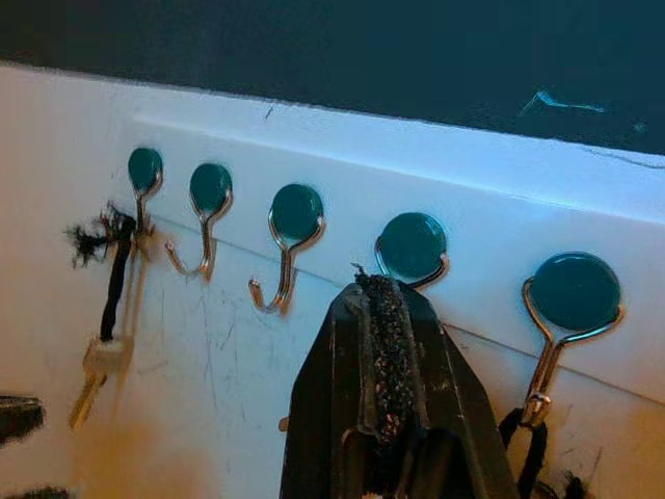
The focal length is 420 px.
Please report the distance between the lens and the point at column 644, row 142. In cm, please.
9.6 centimeters
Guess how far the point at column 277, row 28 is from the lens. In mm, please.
152 millimeters
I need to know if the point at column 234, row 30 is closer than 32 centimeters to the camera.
yes
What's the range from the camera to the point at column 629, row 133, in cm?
9.8 centimeters
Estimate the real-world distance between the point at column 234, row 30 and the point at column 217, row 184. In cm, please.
6.1 centimeters
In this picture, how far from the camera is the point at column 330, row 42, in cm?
14.1 centimeters
